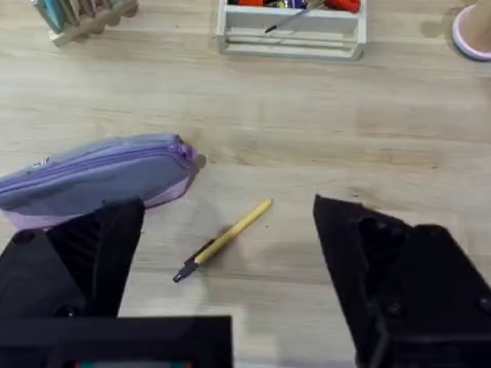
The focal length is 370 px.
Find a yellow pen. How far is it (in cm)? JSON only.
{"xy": [222, 240], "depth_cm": 43.4}
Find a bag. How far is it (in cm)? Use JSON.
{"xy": [94, 174], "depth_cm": 37.1}
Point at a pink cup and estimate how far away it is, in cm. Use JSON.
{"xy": [488, 26], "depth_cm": 44.2}
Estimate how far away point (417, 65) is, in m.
0.487
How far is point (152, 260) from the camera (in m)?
0.441
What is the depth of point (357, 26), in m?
0.463
